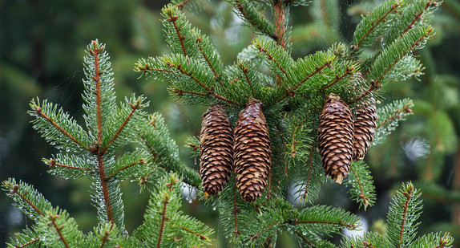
Q1. Please tell me the depth of the spruce branch located at (x=52, y=120) as seen from the camera.
A1. 73.6 centimeters, roughly.

Q2. I'd like the distance from the camera to the hanging pine cone located at (x=252, y=152).
A2. Roughly 76.2 centimeters from the viewpoint.

Q3. how far is it the twig located at (x=405, y=213) to the brown twig located at (x=100, y=128)
A3. Looks like 37.7 centimeters.

Q4. camera to pixel (x=213, y=140) distance pls
A4. 79.0 centimeters or so.

Q5. How far from the camera would you say the conifer branch located at (x=98, y=88) is?
A5. About 76.6 centimeters from the camera.

